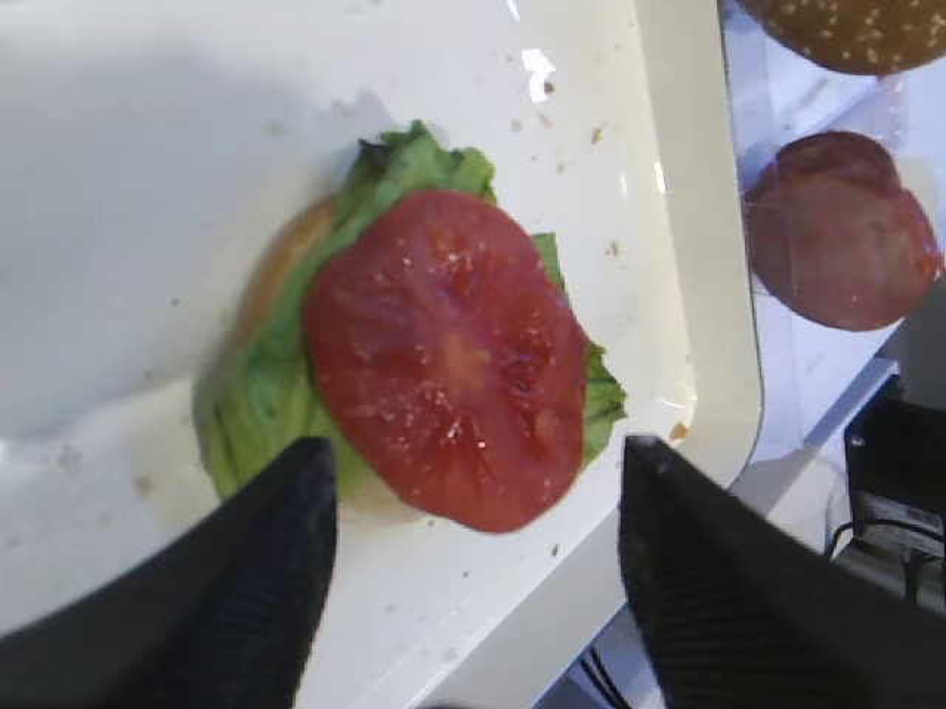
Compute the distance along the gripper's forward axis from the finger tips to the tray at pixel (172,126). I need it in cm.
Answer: 5.0
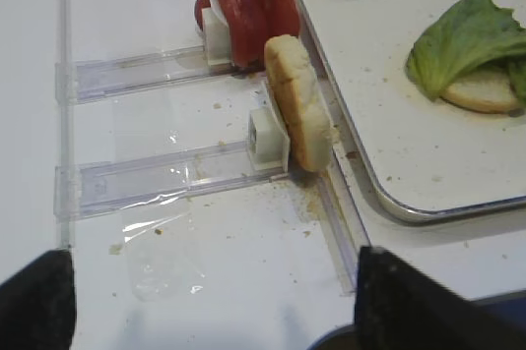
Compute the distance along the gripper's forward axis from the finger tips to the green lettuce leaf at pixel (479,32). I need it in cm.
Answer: 25.0
